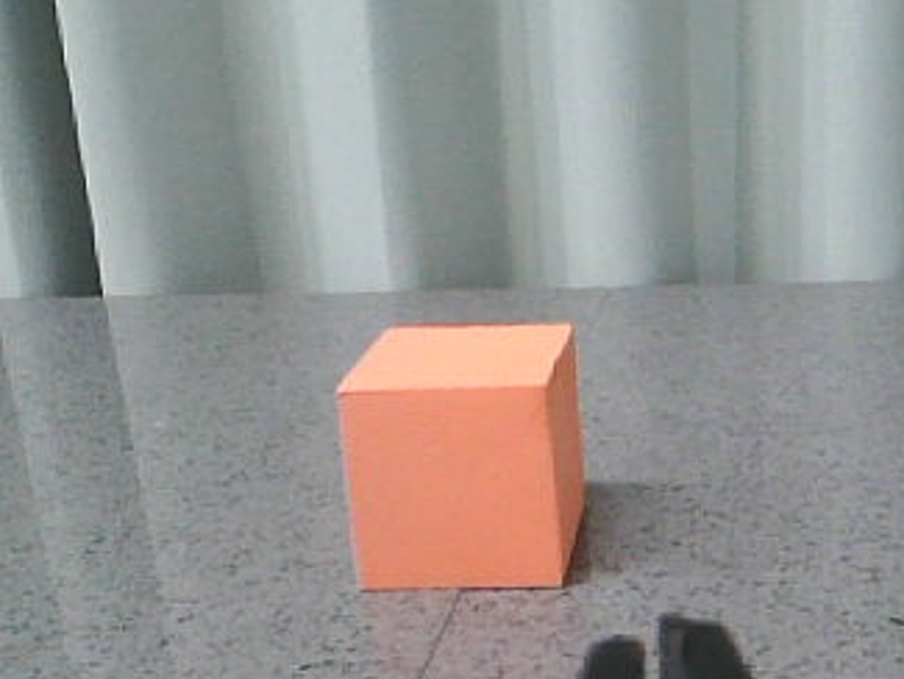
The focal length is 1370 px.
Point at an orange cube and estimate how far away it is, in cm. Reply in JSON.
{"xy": [463, 438], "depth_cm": 38.3}
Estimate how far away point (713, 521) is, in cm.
43.2
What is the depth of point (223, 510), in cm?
45.8
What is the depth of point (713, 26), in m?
0.688
